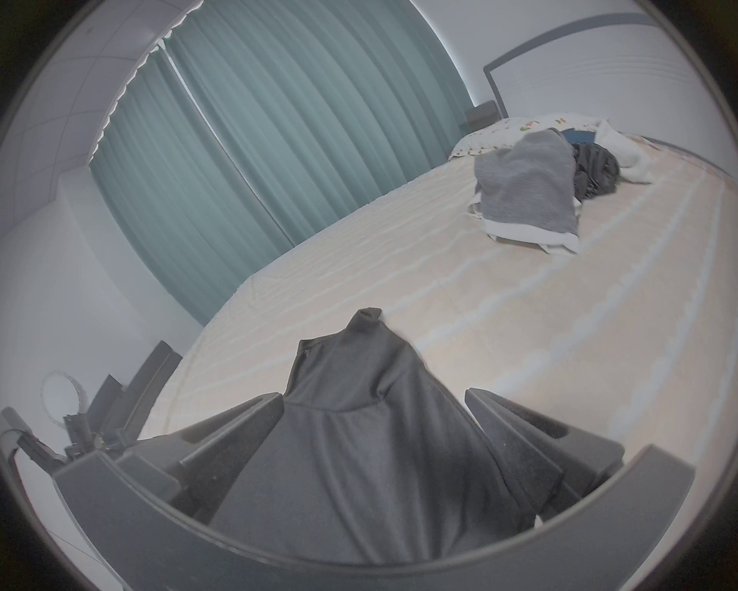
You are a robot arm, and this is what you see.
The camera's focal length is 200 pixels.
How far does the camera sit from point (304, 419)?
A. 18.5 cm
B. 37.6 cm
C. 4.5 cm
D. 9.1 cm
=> A.
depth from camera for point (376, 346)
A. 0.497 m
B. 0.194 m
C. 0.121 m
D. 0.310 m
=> B.
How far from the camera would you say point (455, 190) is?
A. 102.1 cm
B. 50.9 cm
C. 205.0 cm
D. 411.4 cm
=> B.
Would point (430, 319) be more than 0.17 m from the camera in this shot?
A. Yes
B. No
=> A.
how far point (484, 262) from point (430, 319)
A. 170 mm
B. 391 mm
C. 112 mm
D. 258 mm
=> C.
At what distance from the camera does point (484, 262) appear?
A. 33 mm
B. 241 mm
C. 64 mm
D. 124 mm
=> B.
